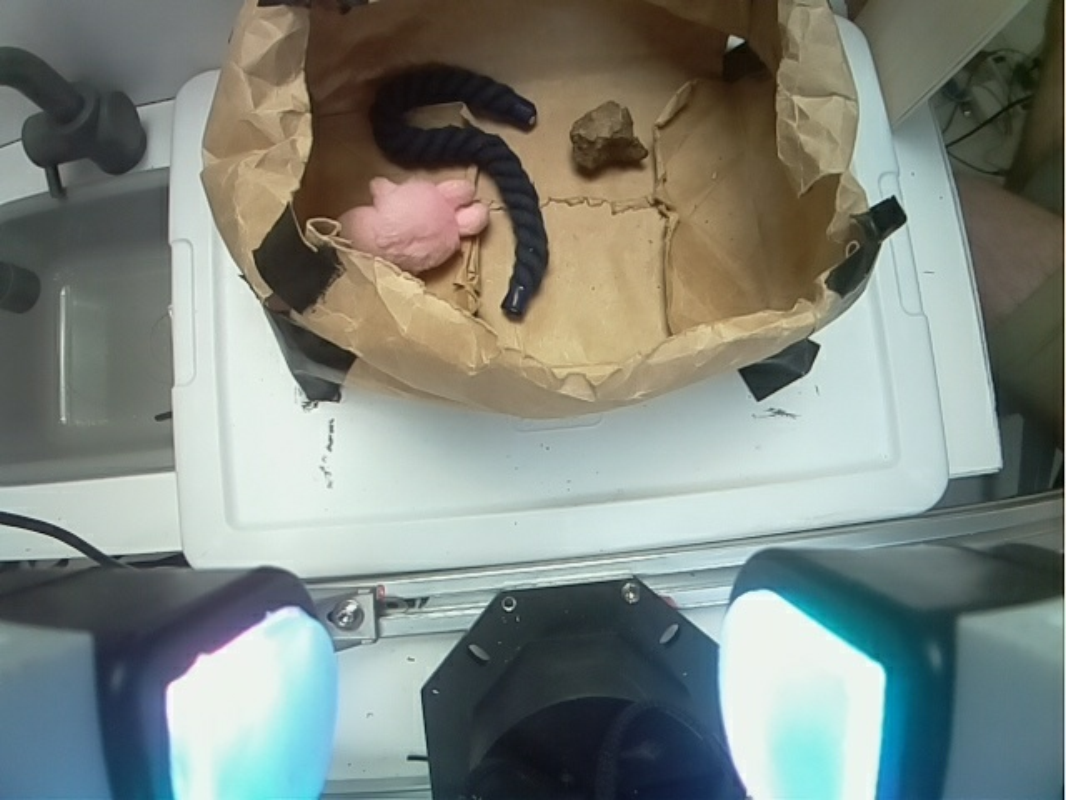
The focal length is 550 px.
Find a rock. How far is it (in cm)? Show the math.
Pixel: (608, 135)
Edges: (571, 154), (631, 128)
Size in pixels = √((631 − 571)² + (154 − 128)²) = 65 px
Real size ≈ 3.2 cm
Distance from the camera = focal length × real size ÷ size in pixels = 550 × 3.2 ÷ 65 = 27.1 cm
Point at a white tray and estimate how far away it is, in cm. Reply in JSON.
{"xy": [550, 469], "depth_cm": 28.7}
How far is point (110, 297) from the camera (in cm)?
35.0
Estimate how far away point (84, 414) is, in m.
0.35
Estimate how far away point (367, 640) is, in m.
0.28
